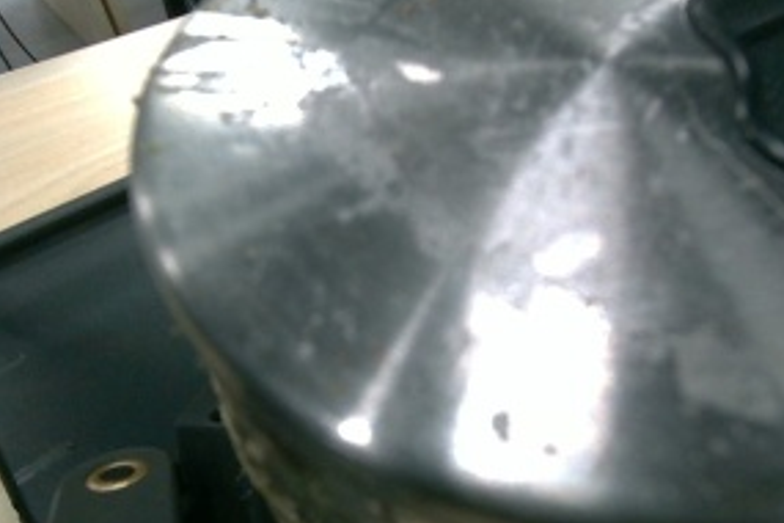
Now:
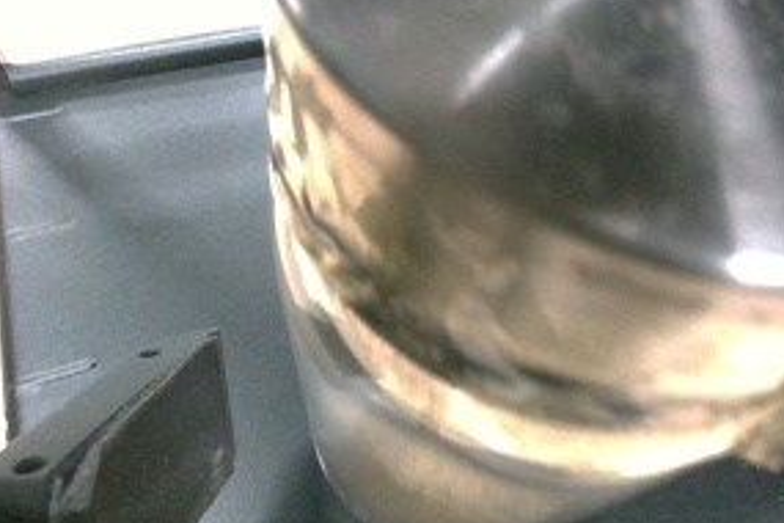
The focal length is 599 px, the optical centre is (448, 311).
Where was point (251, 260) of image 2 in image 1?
[169, 340]
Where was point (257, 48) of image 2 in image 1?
[127, 195]
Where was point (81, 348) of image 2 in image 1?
[57, 439]
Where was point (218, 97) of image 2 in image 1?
[108, 238]
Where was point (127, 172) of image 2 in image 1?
[53, 310]
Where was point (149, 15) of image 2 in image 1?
[30, 196]
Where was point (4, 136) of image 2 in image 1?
out of view
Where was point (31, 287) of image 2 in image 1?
[4, 412]
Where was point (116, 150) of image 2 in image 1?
[39, 297]
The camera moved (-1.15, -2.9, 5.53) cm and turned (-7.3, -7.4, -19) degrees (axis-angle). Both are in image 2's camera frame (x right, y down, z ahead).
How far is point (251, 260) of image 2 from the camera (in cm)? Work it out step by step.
Match in image 1: (169, 340)
Lens distortion: small
Without the rotation = (169, 340) rotated by (7.3, 7.4, 19) degrees = (272, 189)
Parallax in y = 189 − 260 = -71 px
Pixels from centre = 189 − 311 = -122 px
Depth = (focal length × move down − pixels from centre × move ahead) / parallax = (599 × (-2.9) − (-122) × 5.53) / (-71) = (-1737.1 − (-674.66)) / (-71) = -1062.44 / (-71) = 15.0 cm
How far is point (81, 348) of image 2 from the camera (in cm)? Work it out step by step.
Match in image 1: (57, 439)
Lens distortion: small
Without the rotation = (57, 439) rotated by (7.3, 7.4, 19) degrees = (154, 245)
Parallax in y = 245 − 348 = -103 px
Pixels from centre = 245 − 311 = -66 px
Depth = (focal length × move down − pixels from centre × move ahead) / parallax = (599 × (-2.9) − (-66) × 5.53) / (-103) = (-1737.1 − (-364.98)) / (-103) = -1372.12 / (-103) = 13.3 cm
